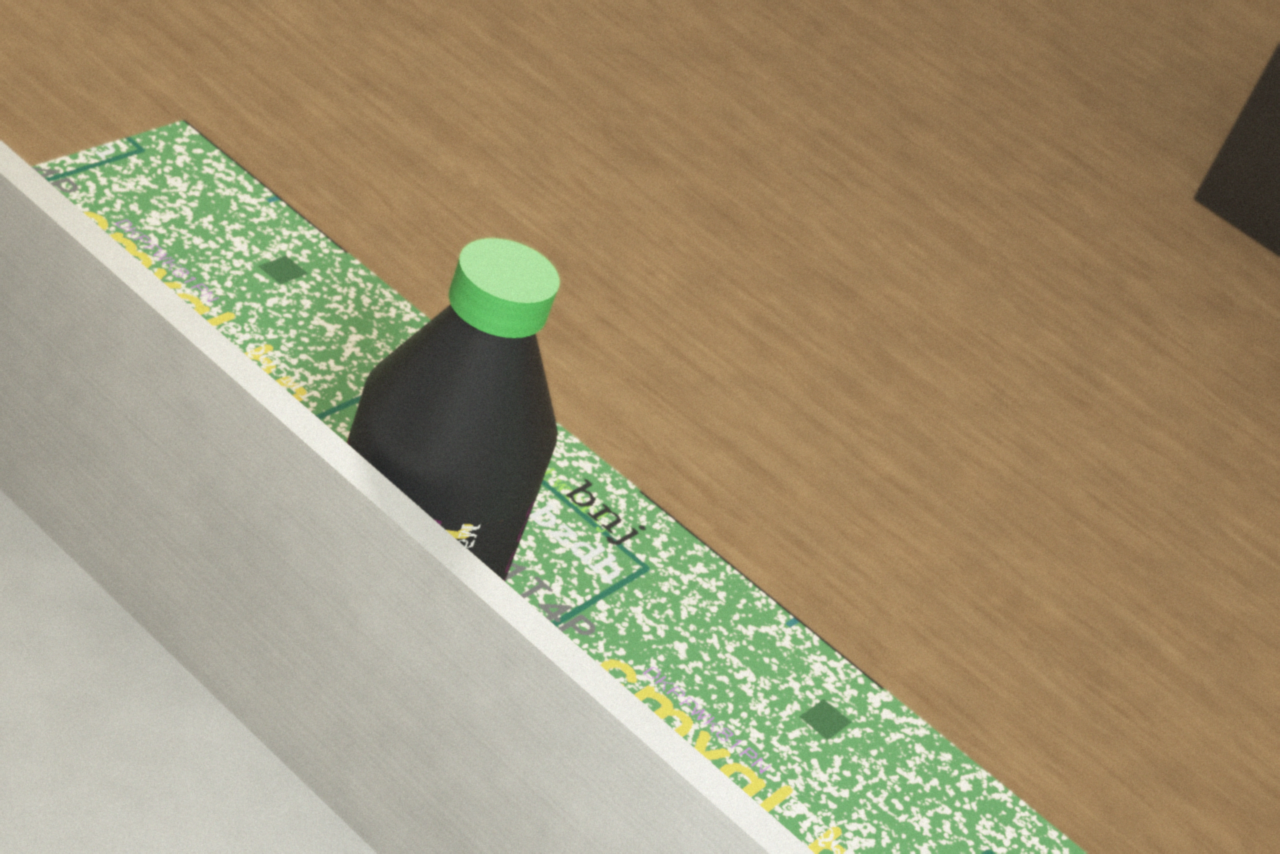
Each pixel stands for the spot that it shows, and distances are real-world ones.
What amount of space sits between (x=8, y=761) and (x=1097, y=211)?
2475 mm

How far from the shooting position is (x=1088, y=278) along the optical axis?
2.88 m

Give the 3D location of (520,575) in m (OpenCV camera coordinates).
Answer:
(-0.044, 0.054, 0.850)

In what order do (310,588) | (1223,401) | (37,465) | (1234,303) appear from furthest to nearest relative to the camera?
(1234,303) > (1223,401) > (37,465) > (310,588)

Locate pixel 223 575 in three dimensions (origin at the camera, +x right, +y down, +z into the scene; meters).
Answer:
(-0.131, 0.047, 0.731)

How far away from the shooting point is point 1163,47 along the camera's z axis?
11.411ft

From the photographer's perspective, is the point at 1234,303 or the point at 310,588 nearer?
the point at 310,588

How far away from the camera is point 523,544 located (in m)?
0.86

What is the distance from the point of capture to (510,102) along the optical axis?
9.123ft

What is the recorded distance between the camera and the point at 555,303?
98.18 inches

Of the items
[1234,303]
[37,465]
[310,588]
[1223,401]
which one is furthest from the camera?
[1234,303]

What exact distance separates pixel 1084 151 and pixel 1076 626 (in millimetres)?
995

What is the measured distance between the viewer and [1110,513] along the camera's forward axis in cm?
251.4

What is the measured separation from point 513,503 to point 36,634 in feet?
0.56

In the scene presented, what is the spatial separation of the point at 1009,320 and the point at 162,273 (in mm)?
1937

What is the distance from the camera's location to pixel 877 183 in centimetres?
290.3

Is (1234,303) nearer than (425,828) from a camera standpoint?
No

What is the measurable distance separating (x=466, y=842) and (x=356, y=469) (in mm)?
117

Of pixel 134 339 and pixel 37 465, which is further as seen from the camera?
pixel 37 465

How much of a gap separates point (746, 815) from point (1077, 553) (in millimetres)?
1868

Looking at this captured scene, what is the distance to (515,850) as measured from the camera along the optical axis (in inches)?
26.86

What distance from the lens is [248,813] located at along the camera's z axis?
0.72 m

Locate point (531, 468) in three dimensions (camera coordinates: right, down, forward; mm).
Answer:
(-32, 12, 695)
